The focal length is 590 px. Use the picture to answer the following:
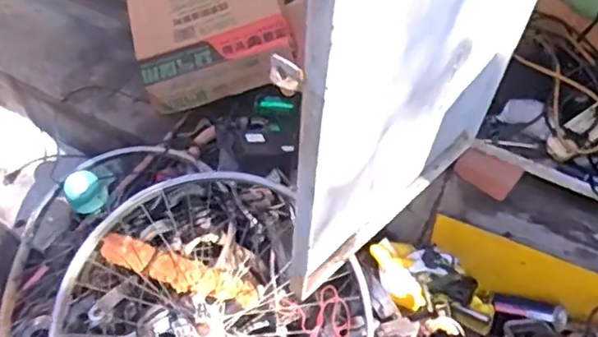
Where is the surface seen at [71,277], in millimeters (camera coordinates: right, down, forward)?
(-461, 220, 1197)

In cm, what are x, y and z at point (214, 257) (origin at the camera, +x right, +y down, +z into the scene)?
(-18.8, 19.9, 132.0)

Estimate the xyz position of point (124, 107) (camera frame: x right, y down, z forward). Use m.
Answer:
(-0.504, -0.177, 1.711)

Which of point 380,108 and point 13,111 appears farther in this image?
point 13,111

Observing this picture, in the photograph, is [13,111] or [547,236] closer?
[547,236]

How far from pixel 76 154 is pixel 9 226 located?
0.910 ft

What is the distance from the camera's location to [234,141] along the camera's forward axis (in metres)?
1.459

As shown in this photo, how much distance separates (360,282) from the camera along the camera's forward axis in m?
1.129

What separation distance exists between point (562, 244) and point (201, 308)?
0.726 m

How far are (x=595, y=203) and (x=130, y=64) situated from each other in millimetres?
1390

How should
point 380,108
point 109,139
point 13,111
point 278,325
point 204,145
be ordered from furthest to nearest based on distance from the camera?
point 13,111
point 109,139
point 204,145
point 278,325
point 380,108

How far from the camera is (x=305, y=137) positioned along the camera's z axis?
616 millimetres

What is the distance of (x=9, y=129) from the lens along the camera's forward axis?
6.198 ft

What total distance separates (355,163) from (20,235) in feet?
4.084

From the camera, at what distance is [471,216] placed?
1.235 m

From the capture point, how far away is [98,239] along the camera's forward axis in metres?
1.184

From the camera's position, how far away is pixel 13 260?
1.605 metres

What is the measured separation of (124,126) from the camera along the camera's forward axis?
5.590 feet

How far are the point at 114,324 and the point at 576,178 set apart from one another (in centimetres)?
95.3

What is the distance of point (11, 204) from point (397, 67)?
4.703ft

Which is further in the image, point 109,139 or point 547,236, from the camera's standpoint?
point 109,139

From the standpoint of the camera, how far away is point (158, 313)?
1154mm

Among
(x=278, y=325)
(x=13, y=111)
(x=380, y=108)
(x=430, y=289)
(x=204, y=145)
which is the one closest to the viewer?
(x=380, y=108)
